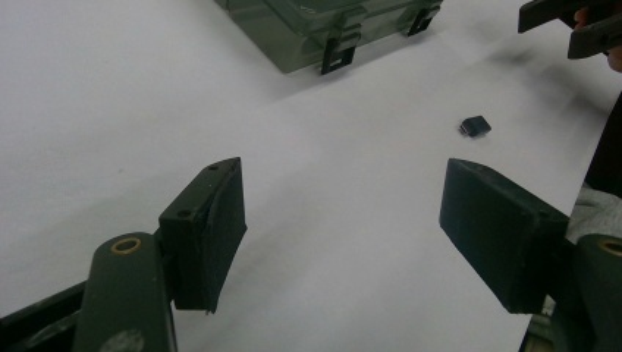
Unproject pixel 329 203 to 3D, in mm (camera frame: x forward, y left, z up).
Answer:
(169, -10, -14)

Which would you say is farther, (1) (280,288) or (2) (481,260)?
(1) (280,288)

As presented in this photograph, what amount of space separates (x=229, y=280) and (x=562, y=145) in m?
0.309

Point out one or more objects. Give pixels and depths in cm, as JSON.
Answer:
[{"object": "compartment box", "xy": [294, 35], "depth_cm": 18.1}]

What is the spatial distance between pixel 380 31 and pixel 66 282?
0.825ft

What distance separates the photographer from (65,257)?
117 mm

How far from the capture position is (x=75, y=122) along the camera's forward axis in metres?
0.144

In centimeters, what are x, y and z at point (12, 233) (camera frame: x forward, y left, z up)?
(11.6, 10.9, -2.1)

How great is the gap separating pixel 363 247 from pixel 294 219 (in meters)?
0.038

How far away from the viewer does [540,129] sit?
28.5 centimetres

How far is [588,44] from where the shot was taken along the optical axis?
0.794 feet

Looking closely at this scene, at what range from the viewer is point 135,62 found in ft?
0.564

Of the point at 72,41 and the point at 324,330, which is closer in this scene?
the point at 324,330

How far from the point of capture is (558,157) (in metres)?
0.271

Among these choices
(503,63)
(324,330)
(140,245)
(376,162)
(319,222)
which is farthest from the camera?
(503,63)

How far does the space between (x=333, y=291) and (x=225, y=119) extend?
10.5 centimetres

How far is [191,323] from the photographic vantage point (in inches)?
4.74

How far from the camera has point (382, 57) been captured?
0.836 ft
